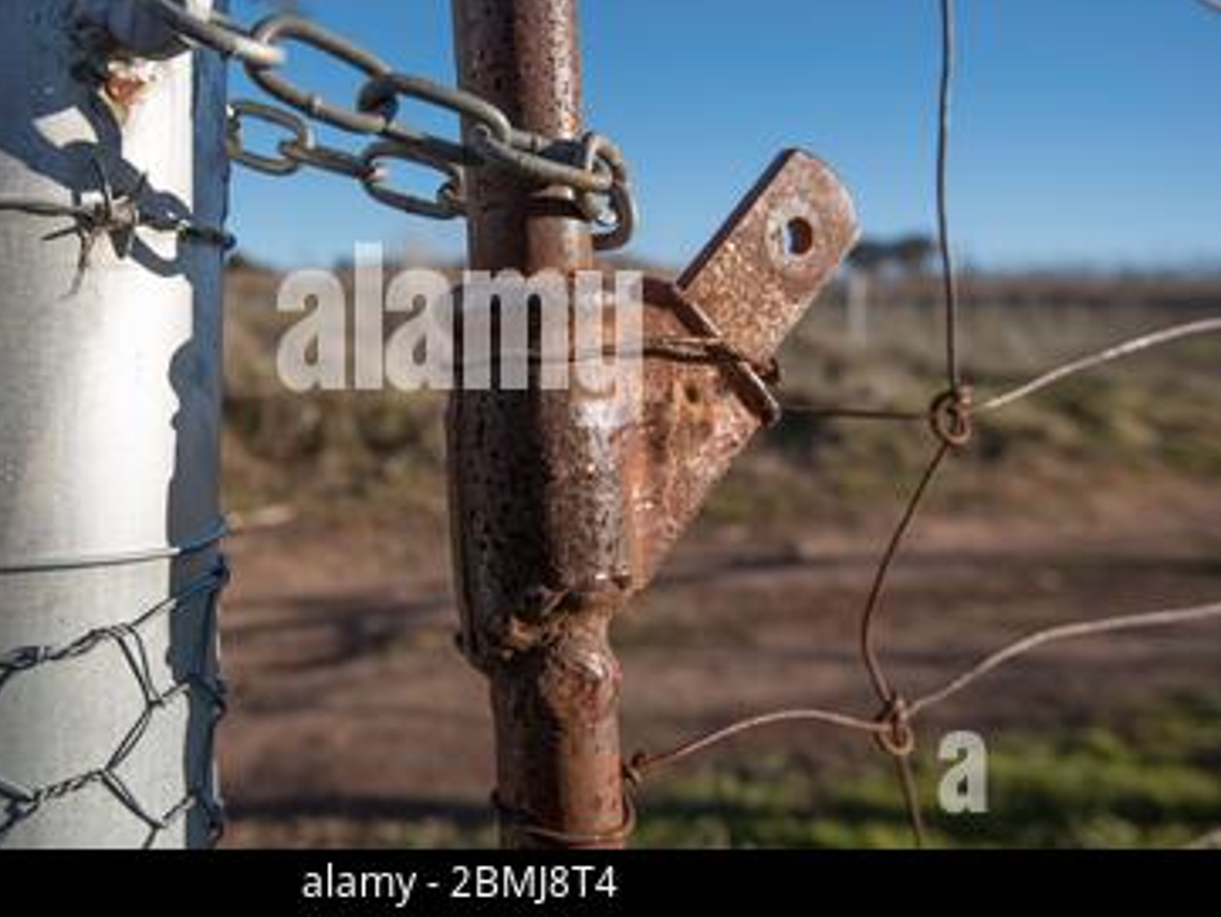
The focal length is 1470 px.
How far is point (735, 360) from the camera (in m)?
0.385
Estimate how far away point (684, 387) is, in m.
0.380
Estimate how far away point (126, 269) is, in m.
0.319
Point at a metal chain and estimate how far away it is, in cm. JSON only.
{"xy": [390, 133], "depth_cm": 33.1}
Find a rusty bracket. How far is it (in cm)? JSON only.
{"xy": [671, 407], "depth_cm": 37.7}
